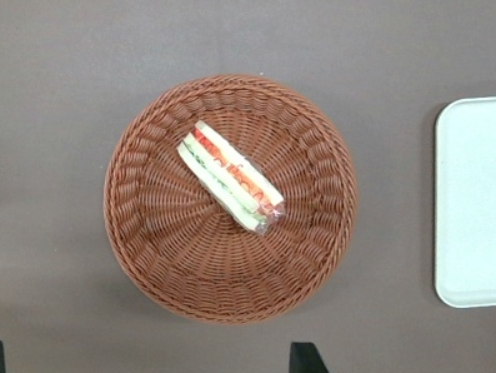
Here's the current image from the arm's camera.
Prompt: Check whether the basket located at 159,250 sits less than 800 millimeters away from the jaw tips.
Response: Yes

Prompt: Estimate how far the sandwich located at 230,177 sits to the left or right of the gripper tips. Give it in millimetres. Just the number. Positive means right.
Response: 60

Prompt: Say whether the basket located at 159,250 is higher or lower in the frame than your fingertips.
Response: Higher

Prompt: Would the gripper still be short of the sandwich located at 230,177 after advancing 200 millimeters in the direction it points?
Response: Yes

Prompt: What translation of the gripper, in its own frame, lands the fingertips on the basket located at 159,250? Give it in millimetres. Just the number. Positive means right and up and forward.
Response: [-20, -93, 440]

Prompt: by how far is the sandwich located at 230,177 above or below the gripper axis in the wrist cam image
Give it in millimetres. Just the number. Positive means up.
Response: 12

